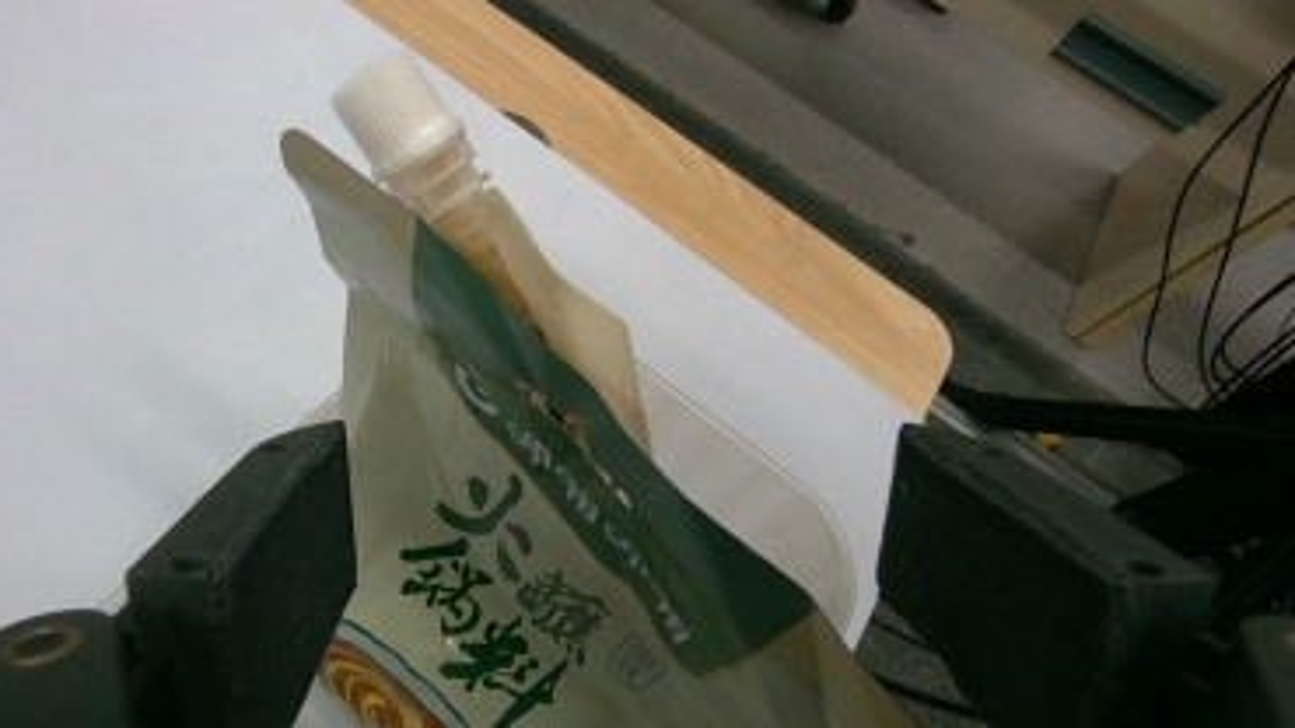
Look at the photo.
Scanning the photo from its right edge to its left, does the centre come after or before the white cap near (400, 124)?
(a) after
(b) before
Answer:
(b) before
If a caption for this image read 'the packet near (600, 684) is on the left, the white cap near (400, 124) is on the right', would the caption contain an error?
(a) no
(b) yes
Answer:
(b) yes
